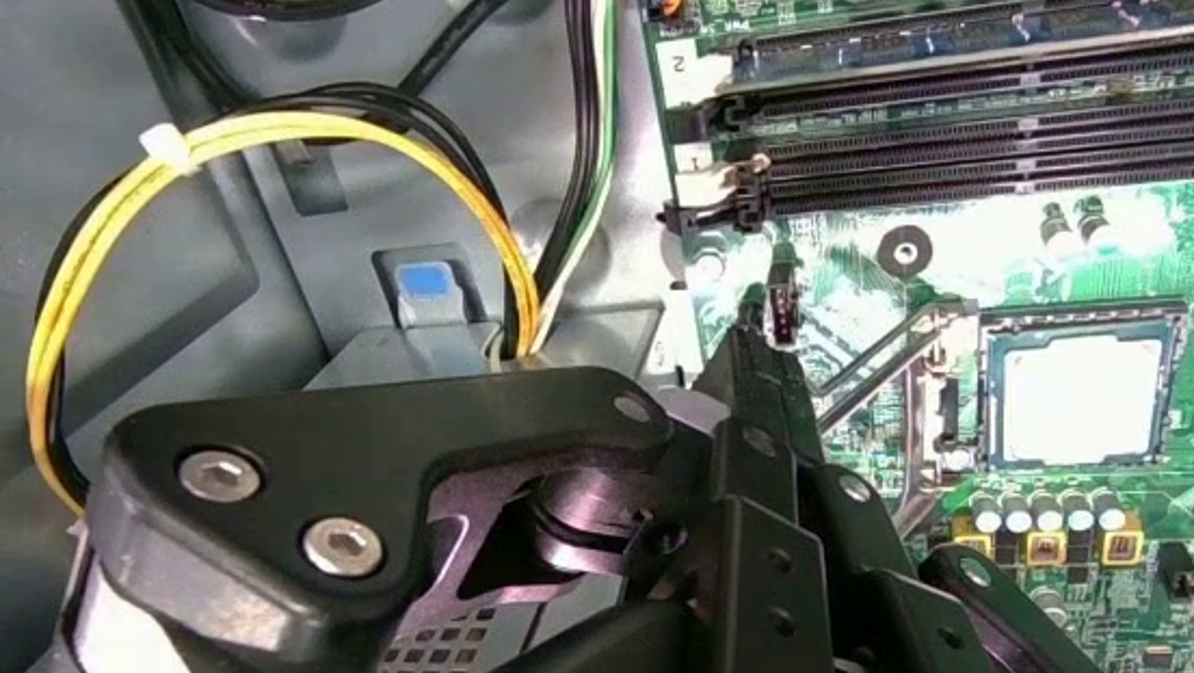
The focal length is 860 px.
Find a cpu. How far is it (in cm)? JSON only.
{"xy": [1078, 397], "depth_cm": 19.3}
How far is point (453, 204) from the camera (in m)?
0.21
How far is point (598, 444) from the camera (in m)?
0.10
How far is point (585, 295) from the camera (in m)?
0.21
